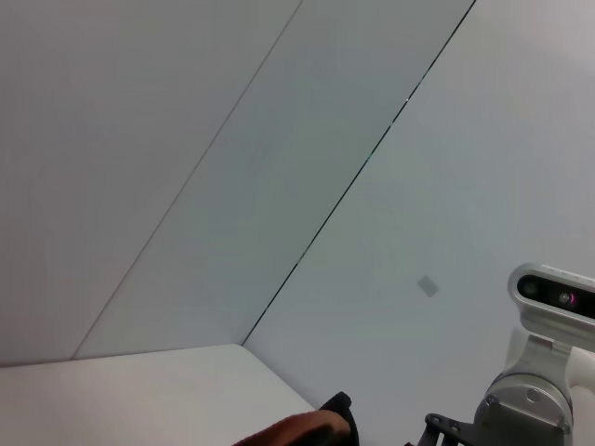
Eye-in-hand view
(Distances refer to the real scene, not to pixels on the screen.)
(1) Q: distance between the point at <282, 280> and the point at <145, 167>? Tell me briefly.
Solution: Estimated: 45.6cm.
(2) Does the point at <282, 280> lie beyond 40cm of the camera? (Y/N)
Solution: Y
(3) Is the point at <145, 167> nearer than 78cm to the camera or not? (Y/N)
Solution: Y
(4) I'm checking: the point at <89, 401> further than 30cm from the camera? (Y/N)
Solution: Y
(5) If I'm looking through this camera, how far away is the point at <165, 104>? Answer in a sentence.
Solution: It's roughly 50.2cm from the lens.
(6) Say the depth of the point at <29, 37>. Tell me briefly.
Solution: Roughly 36.7cm.
